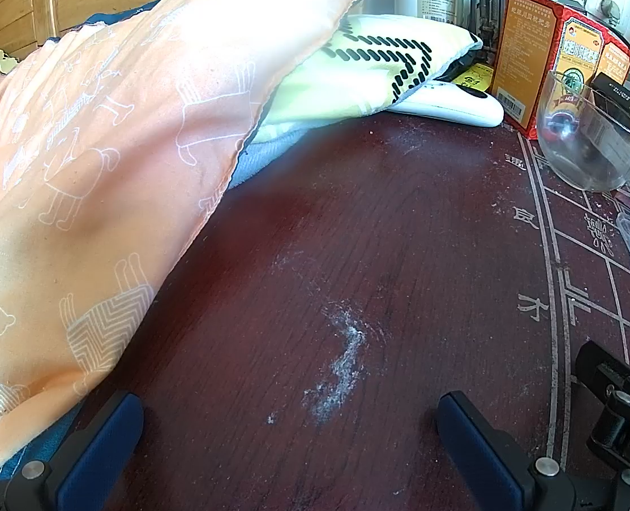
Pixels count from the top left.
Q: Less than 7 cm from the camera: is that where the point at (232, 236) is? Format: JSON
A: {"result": false}
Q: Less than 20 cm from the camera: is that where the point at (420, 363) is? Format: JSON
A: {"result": true}
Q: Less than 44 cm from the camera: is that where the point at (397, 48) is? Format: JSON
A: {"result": true}
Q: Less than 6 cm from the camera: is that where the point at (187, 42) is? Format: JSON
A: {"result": false}
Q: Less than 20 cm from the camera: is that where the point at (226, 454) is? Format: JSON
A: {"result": true}
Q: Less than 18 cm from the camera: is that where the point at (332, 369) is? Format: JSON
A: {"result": true}
